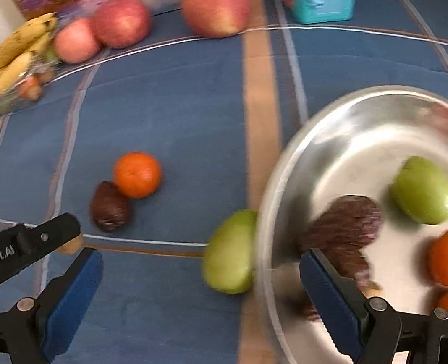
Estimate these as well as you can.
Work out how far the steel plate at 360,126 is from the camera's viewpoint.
Estimated at 17 cm.
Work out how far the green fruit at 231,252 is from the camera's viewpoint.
Estimated at 14 cm.
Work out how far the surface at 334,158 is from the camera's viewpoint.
Estimated at 17 cm.
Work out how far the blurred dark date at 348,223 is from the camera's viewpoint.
Estimated at 14 cm.
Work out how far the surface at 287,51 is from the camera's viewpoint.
Estimated at 22 cm.
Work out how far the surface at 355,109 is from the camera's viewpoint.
Estimated at 16 cm.
